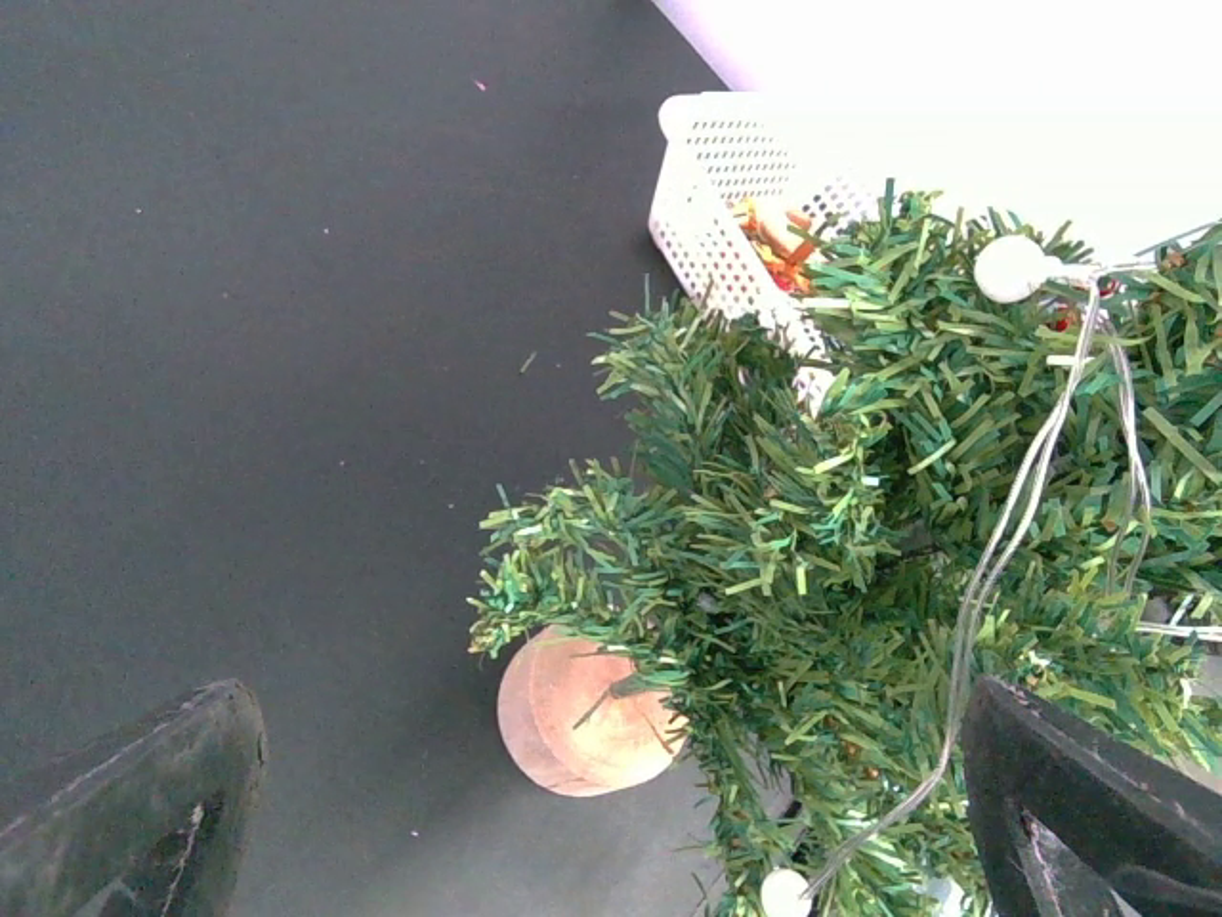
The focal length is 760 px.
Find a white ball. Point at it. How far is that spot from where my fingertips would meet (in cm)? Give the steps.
Where the fingertips would meet: at (618, 723), depth ≈ 9.6 cm
White ball: at (1012, 266), depth ≈ 17.5 cm
Forward = object depth - fingertip depth = 17.5 - 9.6 = 7.9 cm
Right of the fingertips ≈ 9.3 cm
Down from the fingertips ≈ -7.9 cm
Total distance = √(forward² + right² + down²) = √(7.9² + 9.3² + (-7.9)²) = 14.5 cm
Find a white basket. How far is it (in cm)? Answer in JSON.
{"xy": [736, 144], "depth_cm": 63.9}
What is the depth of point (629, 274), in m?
0.612
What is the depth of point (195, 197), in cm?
46.9
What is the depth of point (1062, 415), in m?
0.150
